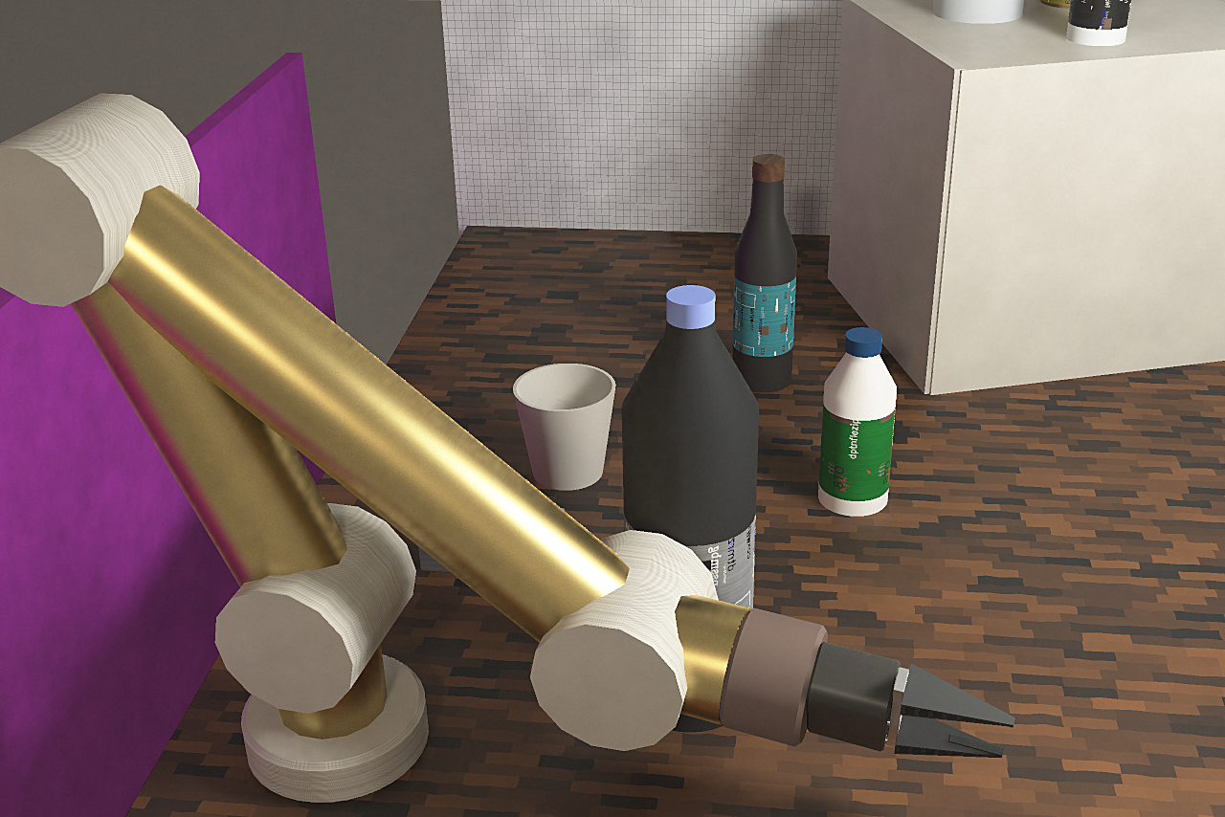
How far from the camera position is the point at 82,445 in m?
1.267

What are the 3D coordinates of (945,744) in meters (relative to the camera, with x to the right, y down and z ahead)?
(0.201, 0.203, 0.872)

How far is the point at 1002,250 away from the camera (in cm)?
135.5

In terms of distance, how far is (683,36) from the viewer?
169.0 centimetres

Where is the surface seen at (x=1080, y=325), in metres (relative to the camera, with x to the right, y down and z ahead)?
(0.459, -0.081, 1.413)

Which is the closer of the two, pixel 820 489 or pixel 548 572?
pixel 548 572

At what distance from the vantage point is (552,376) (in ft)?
4.269

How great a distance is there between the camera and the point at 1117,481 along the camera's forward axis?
4.166ft

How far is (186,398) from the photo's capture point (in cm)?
84.7

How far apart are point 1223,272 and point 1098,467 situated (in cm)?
27.9

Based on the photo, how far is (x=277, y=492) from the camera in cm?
88.0

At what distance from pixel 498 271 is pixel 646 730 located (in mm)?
930

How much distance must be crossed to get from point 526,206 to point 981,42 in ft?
2.171

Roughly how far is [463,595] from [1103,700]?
0.485m

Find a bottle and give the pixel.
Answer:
(857, 429)

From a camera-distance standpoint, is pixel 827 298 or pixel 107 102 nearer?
pixel 107 102

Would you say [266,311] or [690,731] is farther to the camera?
[690,731]

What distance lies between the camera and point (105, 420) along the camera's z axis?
1.308 metres
